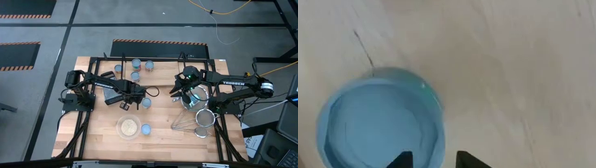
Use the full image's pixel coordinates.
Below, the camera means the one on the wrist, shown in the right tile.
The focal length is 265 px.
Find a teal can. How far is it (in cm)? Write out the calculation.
Location: (381, 135)
Endpoints: (316, 130), (443, 127)
Size in pixels = sqrt((443 - 316)^2 + (130 - 127)^2) = 127 px
Physical size ≈ 6.6 cm
Depth = focal length * physical size / size in pixels = 265 * 6.6 / 127 = 13.8 cm
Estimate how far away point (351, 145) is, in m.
0.146
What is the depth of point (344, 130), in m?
0.143
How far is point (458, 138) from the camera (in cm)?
15.8
